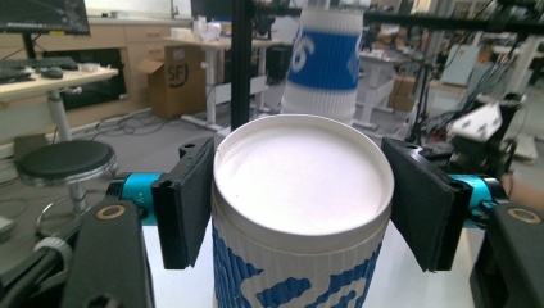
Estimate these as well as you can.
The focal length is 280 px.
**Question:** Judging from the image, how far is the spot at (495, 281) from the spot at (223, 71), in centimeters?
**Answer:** 278.7 cm

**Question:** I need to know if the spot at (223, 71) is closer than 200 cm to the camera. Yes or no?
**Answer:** no

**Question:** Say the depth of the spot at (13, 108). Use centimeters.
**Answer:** 150.4 cm

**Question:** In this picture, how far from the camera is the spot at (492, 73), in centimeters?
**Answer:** 259.3 cm

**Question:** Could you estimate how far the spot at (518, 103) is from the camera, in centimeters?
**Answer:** 236.1 cm

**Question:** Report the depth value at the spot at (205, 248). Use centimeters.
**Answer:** 43.9 cm

